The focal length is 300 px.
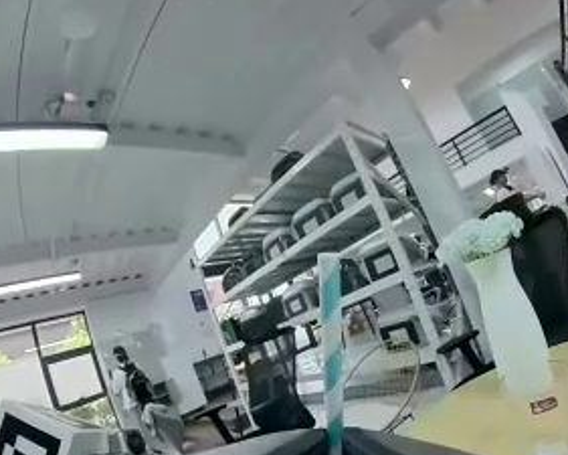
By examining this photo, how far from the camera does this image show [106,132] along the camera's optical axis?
1.911 m

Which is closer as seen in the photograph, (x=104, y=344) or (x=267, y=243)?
(x=267, y=243)

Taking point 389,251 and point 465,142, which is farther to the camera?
point 465,142

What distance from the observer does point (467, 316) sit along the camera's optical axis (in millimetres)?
1552

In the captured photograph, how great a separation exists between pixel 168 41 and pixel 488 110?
694.3 centimetres

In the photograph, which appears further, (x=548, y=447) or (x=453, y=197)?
(x=453, y=197)

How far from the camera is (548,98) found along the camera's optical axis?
17.190 ft

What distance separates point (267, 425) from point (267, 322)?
61.4 cm

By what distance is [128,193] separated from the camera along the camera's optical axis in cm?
321.5

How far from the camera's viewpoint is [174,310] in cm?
554.3

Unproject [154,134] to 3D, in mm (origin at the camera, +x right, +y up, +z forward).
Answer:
(-1100, 800, 2574)

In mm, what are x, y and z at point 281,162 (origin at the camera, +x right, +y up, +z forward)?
(-19, 457, 2184)

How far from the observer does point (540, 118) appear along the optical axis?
256.5cm

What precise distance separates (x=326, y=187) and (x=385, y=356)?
1.246m

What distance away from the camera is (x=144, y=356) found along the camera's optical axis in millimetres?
4761

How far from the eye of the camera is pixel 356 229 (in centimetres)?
197.0

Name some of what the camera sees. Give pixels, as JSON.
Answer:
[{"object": "teal-and-white striped straw", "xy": [328, 340]}]

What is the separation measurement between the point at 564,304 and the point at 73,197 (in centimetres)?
383.0
